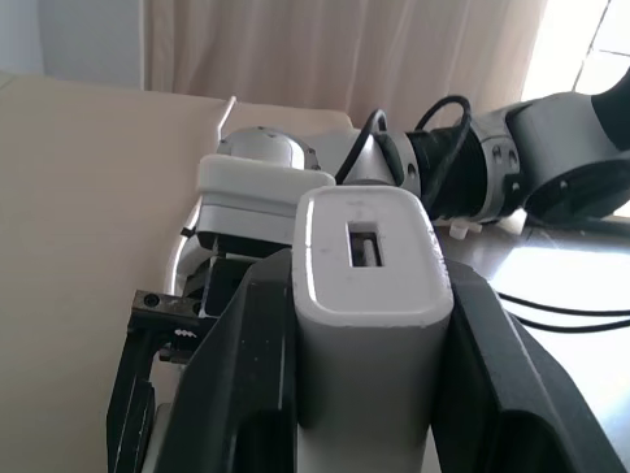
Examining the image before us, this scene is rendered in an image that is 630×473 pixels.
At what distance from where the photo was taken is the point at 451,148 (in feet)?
0.98

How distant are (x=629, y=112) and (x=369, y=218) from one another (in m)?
0.27

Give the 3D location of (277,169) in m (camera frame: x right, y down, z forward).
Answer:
(-0.013, -0.022, 0.171)

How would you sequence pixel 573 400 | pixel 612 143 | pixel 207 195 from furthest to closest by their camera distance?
pixel 612 143 > pixel 207 195 > pixel 573 400

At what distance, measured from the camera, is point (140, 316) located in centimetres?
20.1

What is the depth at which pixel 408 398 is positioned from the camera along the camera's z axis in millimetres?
77

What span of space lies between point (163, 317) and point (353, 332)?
149mm

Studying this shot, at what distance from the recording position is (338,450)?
0.08m

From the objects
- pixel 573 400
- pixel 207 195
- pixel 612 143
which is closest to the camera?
pixel 573 400

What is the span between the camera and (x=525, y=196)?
0.31m

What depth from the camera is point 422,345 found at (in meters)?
0.07

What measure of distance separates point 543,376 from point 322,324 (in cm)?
2.8

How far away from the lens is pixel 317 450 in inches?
3.30

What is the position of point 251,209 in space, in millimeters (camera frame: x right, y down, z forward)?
(-21, -9, 170)

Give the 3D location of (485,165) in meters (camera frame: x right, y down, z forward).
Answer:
(0.100, -0.042, 0.301)

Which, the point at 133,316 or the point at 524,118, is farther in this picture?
the point at 524,118

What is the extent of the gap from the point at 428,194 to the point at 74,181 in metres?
0.31

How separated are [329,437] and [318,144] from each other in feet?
0.74

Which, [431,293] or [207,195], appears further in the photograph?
[207,195]

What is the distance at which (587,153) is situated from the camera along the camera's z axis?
0.29m

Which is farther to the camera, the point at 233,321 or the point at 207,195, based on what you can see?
the point at 207,195

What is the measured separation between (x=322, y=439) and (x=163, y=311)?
0.453ft

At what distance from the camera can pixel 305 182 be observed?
0.562 feet
